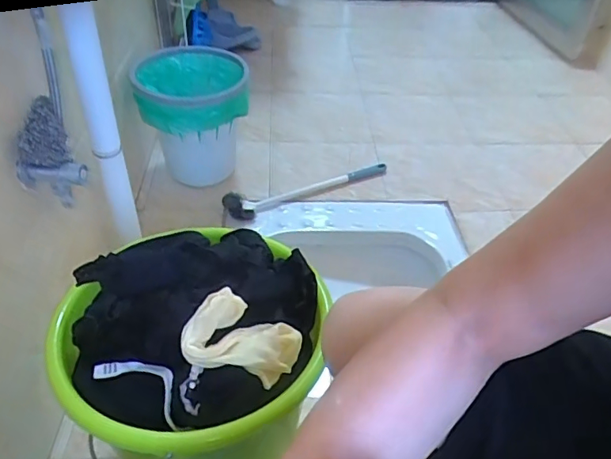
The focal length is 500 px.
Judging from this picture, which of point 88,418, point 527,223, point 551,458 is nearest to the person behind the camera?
point 527,223

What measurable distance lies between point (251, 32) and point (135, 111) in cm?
67.7

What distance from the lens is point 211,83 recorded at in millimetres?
1280

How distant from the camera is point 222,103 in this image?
3.679 ft

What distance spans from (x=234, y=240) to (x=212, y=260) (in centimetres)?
7.1

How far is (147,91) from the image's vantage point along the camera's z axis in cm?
104.1

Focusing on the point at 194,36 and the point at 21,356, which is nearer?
the point at 21,356

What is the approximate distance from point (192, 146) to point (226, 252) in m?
0.620

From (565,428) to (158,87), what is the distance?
108.4cm

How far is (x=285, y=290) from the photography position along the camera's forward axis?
0.605 meters

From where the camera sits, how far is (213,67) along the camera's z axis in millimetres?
1223

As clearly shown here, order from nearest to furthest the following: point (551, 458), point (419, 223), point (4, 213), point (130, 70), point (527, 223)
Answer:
point (527, 223)
point (551, 458)
point (4, 213)
point (130, 70)
point (419, 223)

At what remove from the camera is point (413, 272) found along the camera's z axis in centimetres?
119.8

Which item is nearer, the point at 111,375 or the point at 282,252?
the point at 111,375

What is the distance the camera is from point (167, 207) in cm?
117.9

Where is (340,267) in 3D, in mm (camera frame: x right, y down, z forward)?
(84, 92, 1206)

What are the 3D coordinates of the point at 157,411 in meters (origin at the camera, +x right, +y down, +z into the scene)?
(-0.156, 0.190, 0.527)

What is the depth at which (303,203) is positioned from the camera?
124.3 cm

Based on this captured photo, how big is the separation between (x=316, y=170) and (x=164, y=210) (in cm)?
41.2

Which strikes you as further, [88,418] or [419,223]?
[419,223]

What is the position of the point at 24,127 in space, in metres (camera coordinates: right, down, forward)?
(-0.370, -0.135, 0.663)

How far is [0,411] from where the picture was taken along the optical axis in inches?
24.50

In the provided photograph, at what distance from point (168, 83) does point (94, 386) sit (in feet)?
2.729
